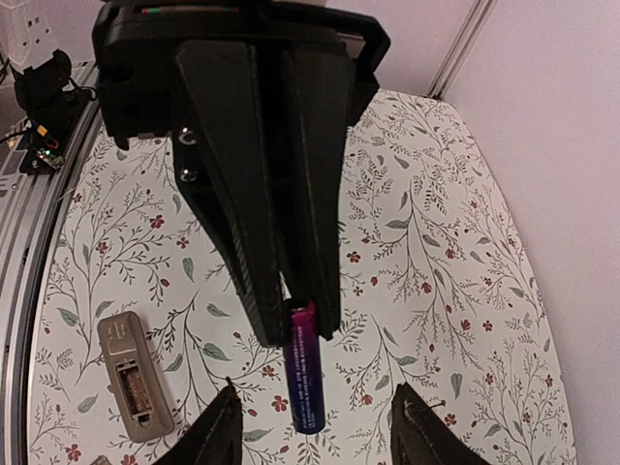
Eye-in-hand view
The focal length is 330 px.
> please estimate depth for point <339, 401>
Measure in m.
Around 0.313 m.
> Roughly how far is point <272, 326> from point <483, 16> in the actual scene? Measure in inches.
Roughly 29.3 in.
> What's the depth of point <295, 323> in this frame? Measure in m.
Its depth is about 0.079 m.
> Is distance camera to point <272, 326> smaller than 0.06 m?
No
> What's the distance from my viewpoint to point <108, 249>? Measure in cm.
34.4 cm from the camera.
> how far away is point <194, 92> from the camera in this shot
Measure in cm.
It's 7.0 cm away.
